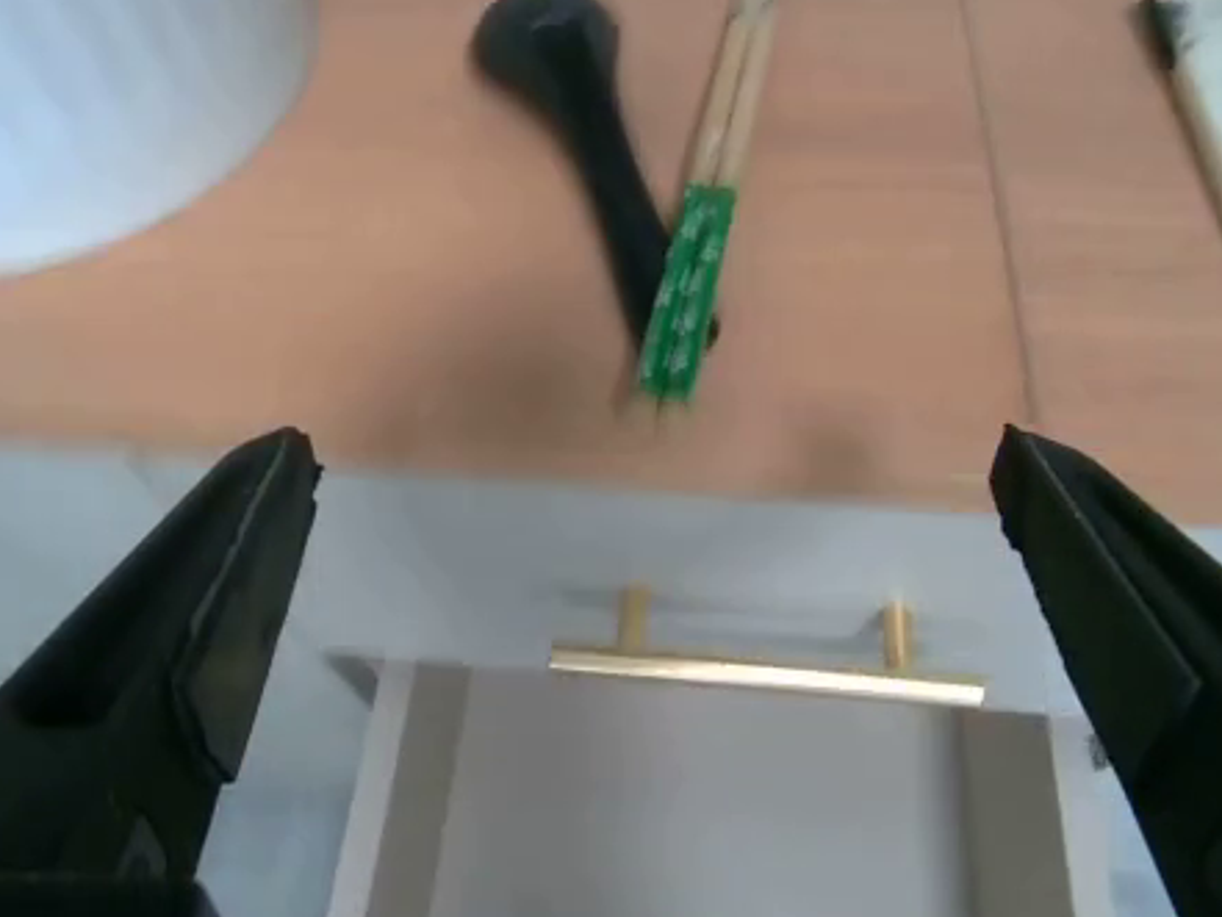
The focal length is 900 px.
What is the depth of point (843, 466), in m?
0.217
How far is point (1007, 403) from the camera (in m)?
0.223
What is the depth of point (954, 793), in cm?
57.2
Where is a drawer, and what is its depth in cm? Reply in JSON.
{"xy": [599, 815], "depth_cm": 57.9}
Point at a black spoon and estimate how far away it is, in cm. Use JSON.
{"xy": [550, 34], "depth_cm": 27.8}
